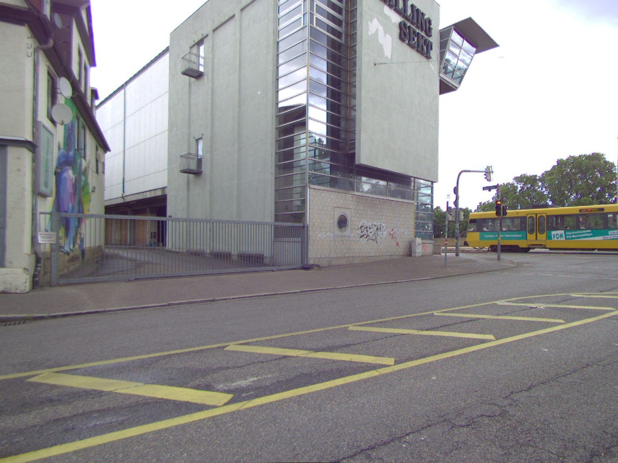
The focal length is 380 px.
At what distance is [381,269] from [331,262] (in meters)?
3.67

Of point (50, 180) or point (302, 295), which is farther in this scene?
point (50, 180)

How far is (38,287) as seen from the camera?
9848 mm

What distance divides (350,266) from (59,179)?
1157cm

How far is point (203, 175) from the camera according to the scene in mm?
24050

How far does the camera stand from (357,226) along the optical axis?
20309 mm

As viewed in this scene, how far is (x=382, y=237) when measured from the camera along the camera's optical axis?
21.9 metres

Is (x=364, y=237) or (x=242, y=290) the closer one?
(x=242, y=290)

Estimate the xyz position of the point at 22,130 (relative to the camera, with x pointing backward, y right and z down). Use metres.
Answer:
(-9.55, -7.20, -2.42)

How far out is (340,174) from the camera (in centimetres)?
1926

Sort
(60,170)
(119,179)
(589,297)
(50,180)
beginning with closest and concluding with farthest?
(589,297)
(50,180)
(60,170)
(119,179)

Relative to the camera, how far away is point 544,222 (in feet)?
98.8

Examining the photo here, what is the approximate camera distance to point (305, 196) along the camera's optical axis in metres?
17.6

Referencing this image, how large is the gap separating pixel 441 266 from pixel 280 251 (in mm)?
7482

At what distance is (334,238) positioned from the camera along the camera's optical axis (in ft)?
62.2

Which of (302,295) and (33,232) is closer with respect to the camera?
(302,295)

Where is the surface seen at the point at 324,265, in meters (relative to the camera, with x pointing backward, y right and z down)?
(-17.22, 0.72, 1.49)

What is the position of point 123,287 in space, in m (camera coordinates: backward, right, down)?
(-10.22, -4.99, 1.45)

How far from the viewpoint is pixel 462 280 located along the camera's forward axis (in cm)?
1208

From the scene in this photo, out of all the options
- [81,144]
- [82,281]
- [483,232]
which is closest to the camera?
[82,281]

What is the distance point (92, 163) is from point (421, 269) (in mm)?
17690

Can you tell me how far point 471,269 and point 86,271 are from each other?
14.8m

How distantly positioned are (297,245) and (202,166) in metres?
9.93
